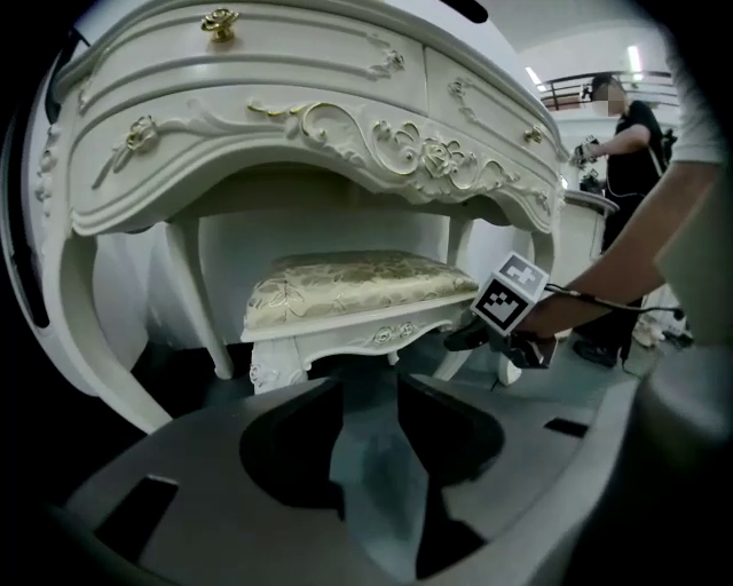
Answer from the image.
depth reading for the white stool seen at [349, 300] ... 0.182 m
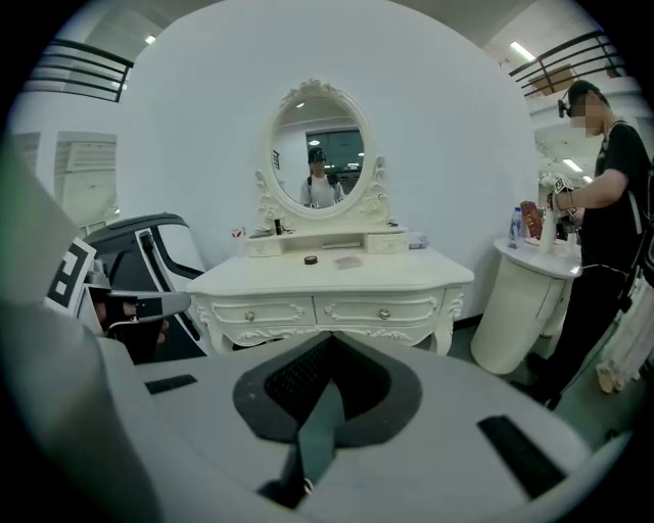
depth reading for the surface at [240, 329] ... 0.468 m
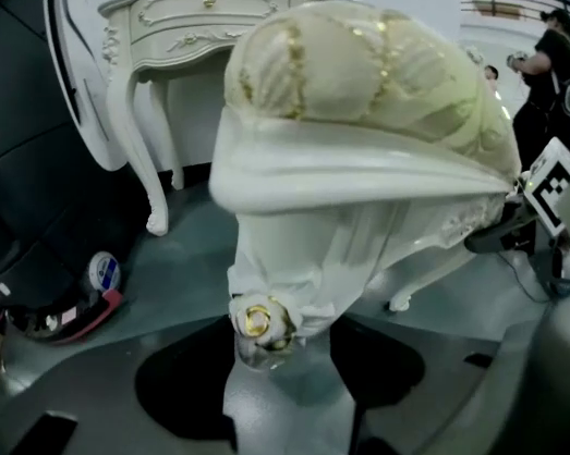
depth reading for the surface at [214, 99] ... 0.672 m
